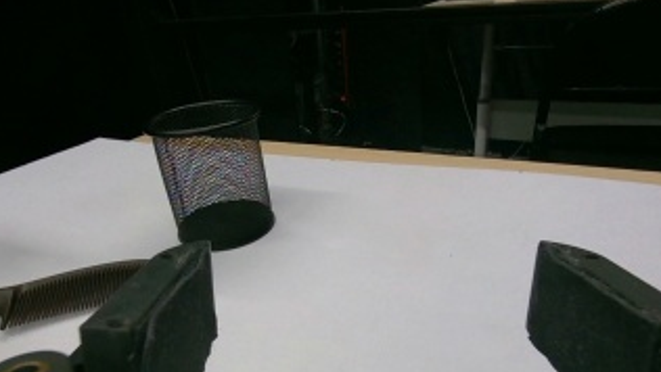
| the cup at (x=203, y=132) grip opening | 7.3 cm |
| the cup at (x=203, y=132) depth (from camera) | 31.0 cm |
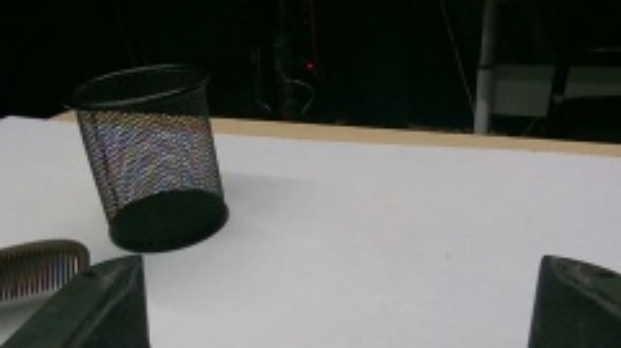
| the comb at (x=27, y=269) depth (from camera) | 30.6 cm |
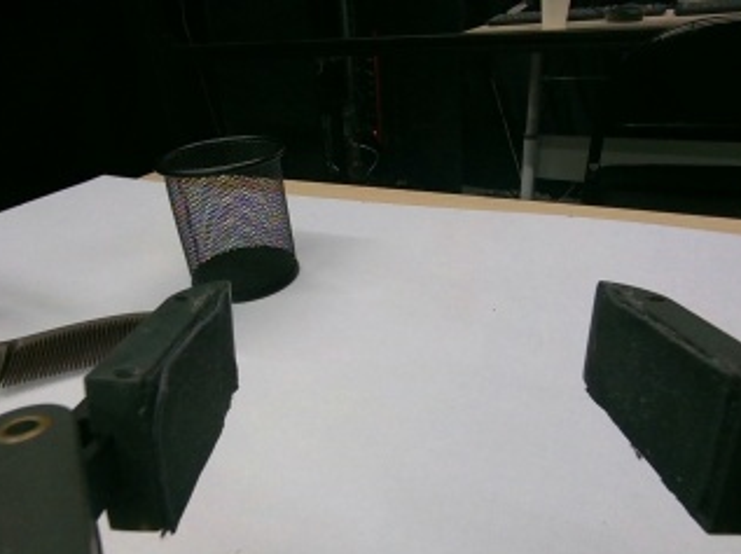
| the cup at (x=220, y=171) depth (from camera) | 31.4 cm |
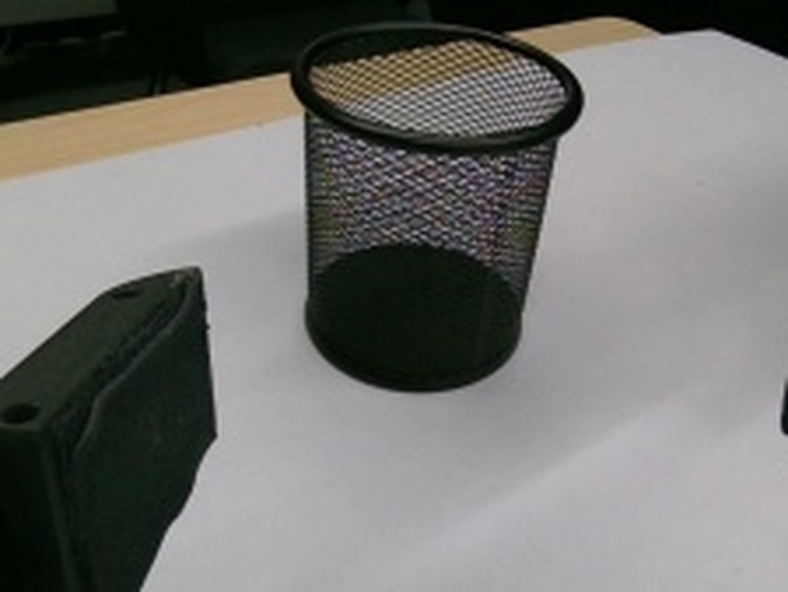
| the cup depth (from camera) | 27.3 cm |
